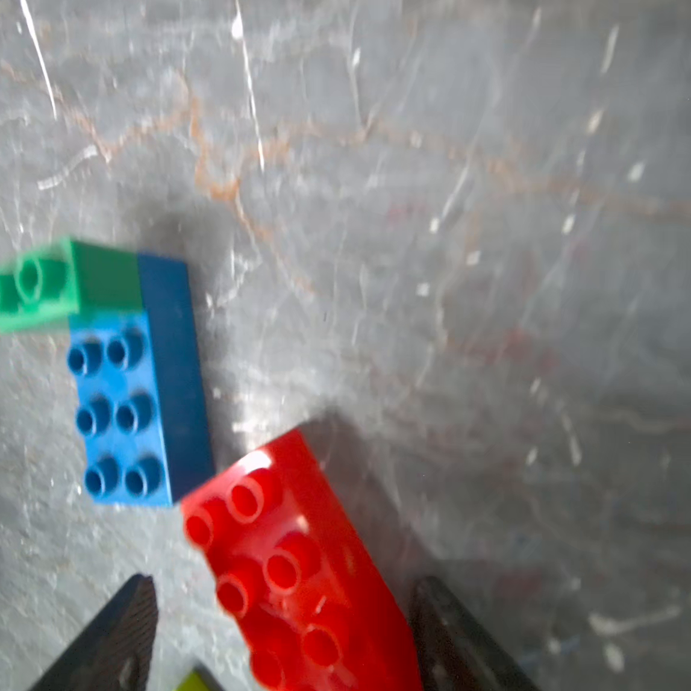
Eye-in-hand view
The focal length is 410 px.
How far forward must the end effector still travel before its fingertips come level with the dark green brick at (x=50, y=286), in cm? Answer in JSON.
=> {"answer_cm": 2.4}
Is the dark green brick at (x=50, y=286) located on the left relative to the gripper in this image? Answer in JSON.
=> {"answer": true}
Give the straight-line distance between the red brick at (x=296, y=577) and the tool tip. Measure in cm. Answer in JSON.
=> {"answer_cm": 1.2}
